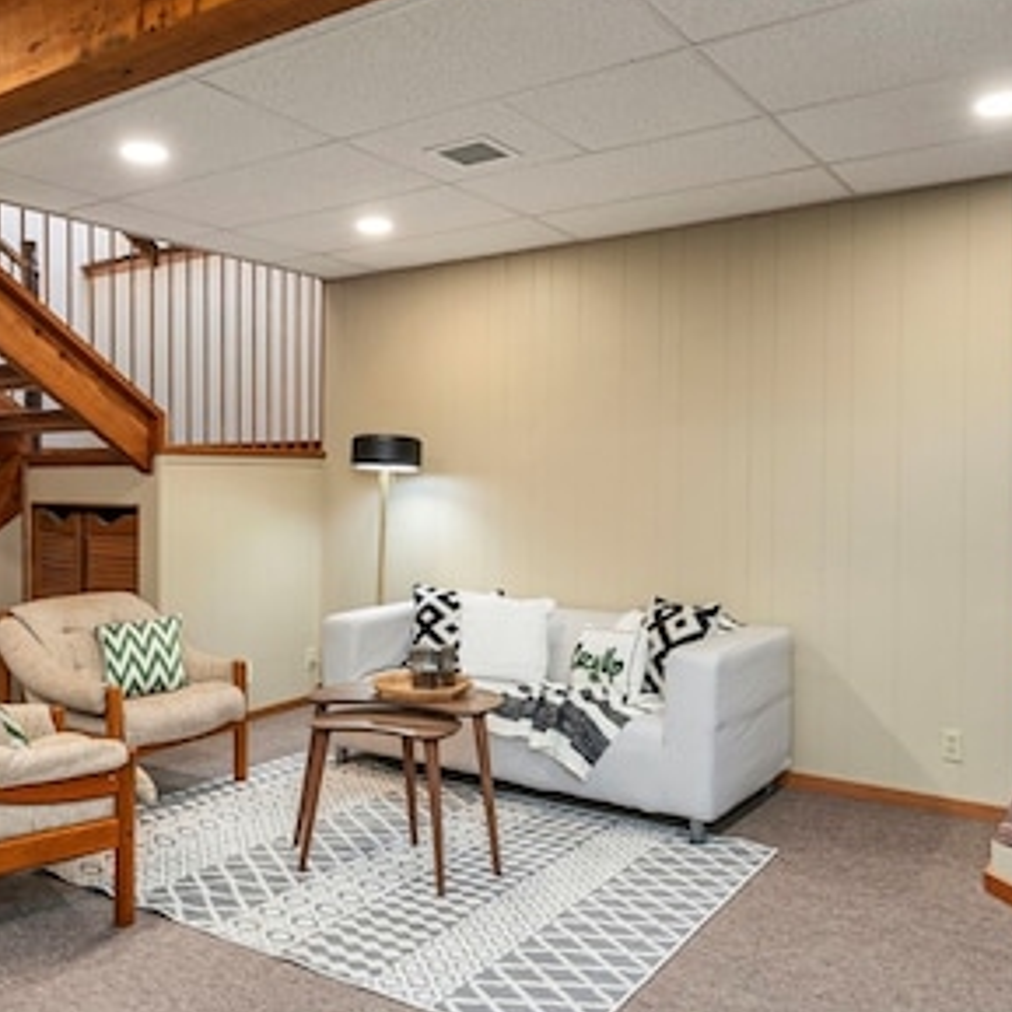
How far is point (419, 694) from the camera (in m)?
3.881
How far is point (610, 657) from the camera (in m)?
4.398
